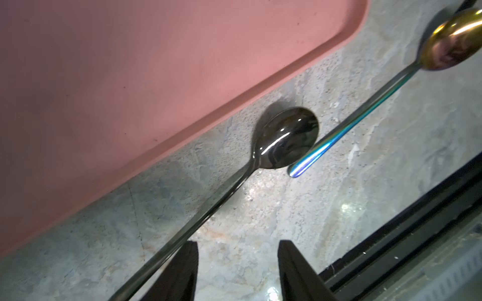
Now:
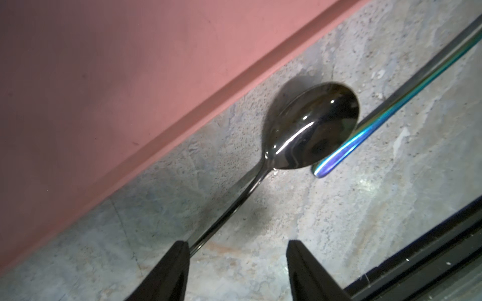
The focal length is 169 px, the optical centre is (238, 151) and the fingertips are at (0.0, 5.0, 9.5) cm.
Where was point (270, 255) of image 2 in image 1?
[254, 242]
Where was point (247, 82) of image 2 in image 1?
[242, 102]
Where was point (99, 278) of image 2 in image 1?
[105, 255]
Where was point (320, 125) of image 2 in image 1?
[292, 135]
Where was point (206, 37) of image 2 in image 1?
[216, 69]
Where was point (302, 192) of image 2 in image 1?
[281, 189]
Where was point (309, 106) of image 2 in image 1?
[284, 122]
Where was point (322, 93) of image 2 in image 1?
[293, 113]
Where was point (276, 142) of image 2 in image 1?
[261, 146]
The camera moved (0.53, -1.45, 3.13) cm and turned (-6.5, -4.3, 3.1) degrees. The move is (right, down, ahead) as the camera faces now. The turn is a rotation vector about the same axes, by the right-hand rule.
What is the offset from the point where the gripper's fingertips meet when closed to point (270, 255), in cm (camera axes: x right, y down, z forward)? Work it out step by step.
Same point in image 1: (254, 242)
Lens distortion: small
With the camera's turn undone = (254, 242) rotated by (6.5, 4.3, -3.1) degrees = (270, 218)
Shift in y = 218 − 255 = -37 px
Pixels from centre = 218 − 151 = 67 px
Depth = (focal length × move down − pixels from centre × move ahead) ÷ shift = (169 × (-1.45) − 67 × 3.13) ÷ (-37) = (-245.05 − 209.71) ÷ (-37) = -454.76 ÷ (-37) = 12.3 cm
Right of the camera ≈ 2.3 cm
Down from the camera ≈ 7.1 cm
From the fingertips = (right, down, depth) − fingertips = (2.3, 7.1, 12.3) − (0.0, 5.0, 9.5) = (2.3, 2.1, 2.8) cm
Between the fingers? no
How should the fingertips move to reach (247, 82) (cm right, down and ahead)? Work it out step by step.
Same point in image 1: (242, 102)
Lens distortion: small
With the camera's turn undone = (242, 102) rotated by (6.5, 4.3, -3.1) degrees = (252, 80)
Shift in x = 252 − 247 = 5 px, too small to triangulate
Depth ≈ 8.8 cm
Right of the camera ≈ 0.4 cm
Down from the camera ≈ -3.4 cm
From the fingertips = (right, down, depth) − fingertips = (0.4, -3.4, 8.8) − (0.0, 5.0, 9.5) = (0.4, -8.4, -0.7) cm
Between the fingers? no
